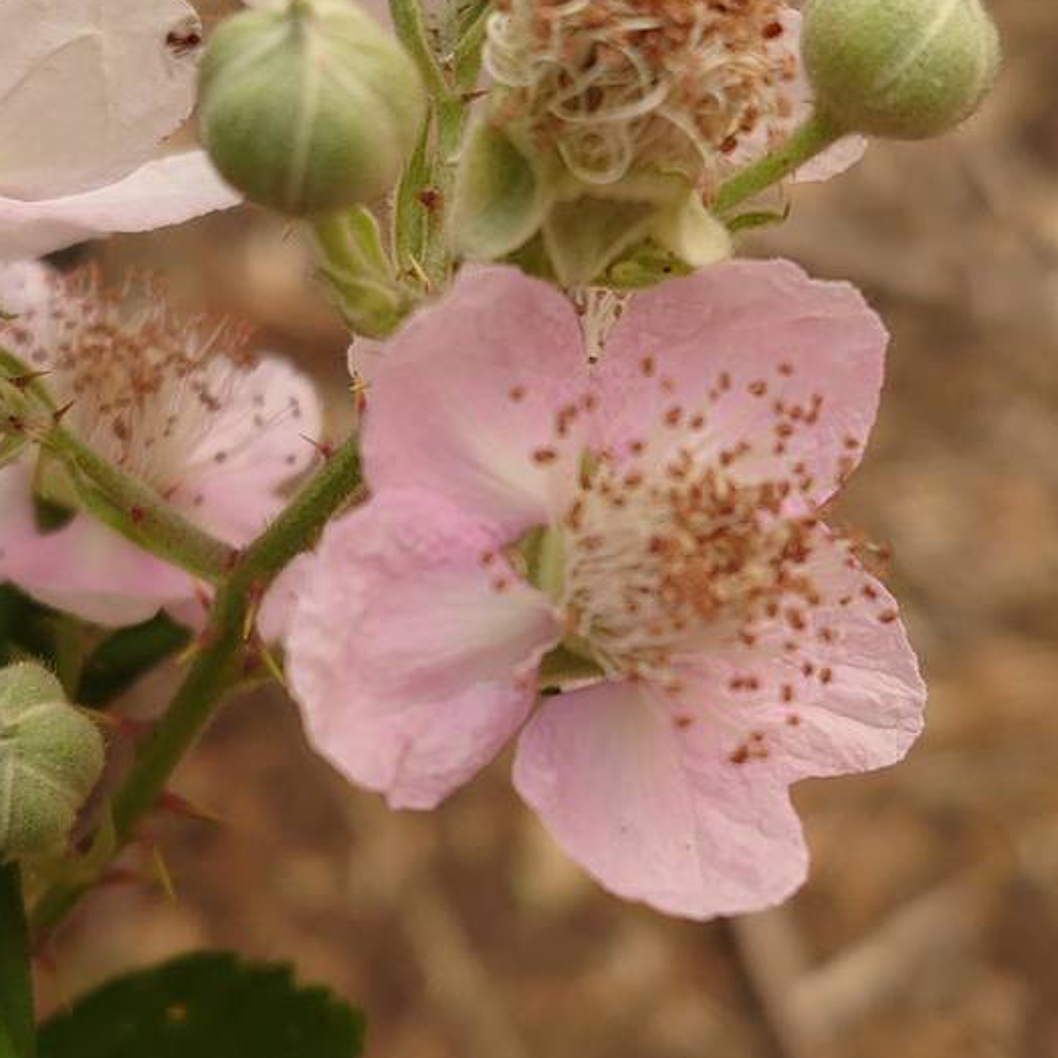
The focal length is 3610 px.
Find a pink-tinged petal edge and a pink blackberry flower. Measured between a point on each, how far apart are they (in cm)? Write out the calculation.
Pink-tinged petal edge: pixel (47, 81), depth ≈ 15.5 cm
Pink blackberry flower: pixel (614, 572), depth ≈ 15.7 cm
Gap across the image ≈ 3.2 cm
Depth gap = 15.7 − 15.5 = 0.2 cm
Total distance = √(gap across the image² + depth gap²) = √(3.2² + 0.2²) = 3.2 cm
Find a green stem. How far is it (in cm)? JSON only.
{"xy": [210, 663], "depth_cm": 16.0}
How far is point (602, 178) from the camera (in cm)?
14.6
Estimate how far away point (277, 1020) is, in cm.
17.9
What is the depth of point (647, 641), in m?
0.156
